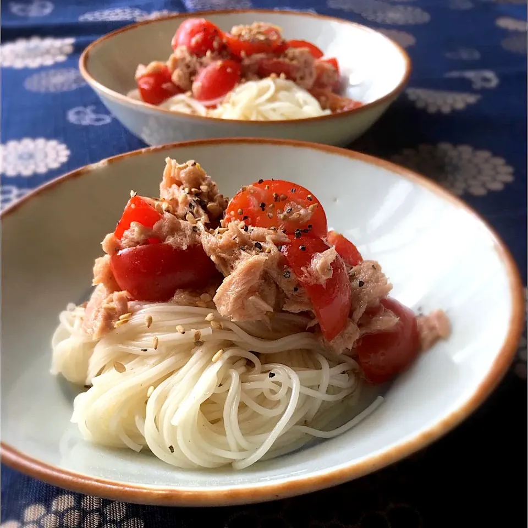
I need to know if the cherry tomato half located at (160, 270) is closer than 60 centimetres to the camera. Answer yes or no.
Yes.
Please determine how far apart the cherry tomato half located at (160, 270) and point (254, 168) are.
86 millimetres.
